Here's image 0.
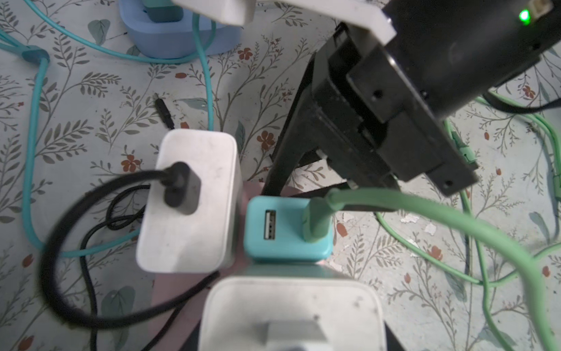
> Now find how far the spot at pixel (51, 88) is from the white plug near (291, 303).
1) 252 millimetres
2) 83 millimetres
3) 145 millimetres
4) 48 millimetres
1
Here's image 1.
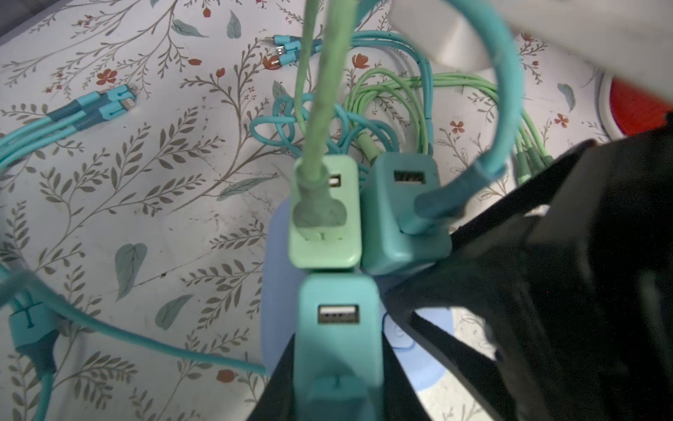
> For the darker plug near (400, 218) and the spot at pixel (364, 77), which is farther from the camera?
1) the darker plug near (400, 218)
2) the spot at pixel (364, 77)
2
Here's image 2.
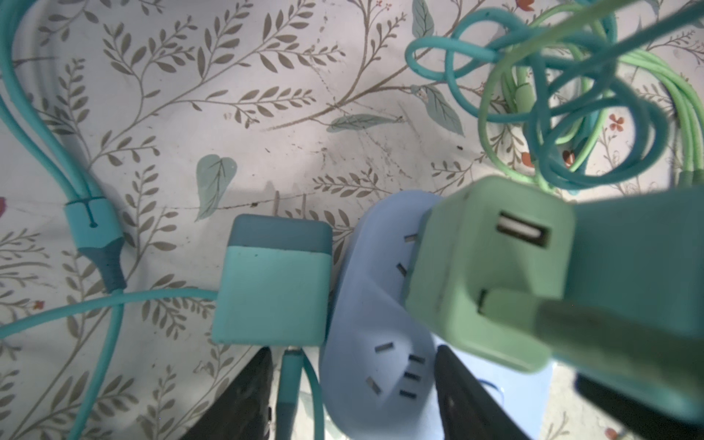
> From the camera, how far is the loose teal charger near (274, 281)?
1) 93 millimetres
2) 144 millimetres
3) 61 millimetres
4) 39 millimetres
1
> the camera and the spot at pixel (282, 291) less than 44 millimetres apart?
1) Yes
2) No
2
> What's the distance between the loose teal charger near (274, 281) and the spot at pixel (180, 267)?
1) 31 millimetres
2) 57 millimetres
2
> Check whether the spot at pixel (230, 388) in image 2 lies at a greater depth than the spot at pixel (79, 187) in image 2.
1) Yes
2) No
2
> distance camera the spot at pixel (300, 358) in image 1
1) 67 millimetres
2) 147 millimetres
1
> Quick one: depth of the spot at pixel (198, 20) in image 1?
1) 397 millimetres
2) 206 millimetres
2
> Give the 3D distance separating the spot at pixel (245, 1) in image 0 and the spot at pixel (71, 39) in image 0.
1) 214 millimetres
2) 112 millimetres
1
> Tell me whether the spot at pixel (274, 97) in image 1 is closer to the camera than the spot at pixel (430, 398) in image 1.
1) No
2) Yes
1
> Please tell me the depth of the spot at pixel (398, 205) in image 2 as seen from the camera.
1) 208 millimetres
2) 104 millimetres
2
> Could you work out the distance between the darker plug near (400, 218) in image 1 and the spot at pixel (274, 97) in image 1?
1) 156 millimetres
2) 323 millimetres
1
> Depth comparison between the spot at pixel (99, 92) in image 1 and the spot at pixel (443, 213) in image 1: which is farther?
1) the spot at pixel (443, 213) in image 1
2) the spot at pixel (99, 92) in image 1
2
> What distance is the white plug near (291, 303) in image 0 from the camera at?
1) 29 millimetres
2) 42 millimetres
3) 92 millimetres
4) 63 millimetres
4
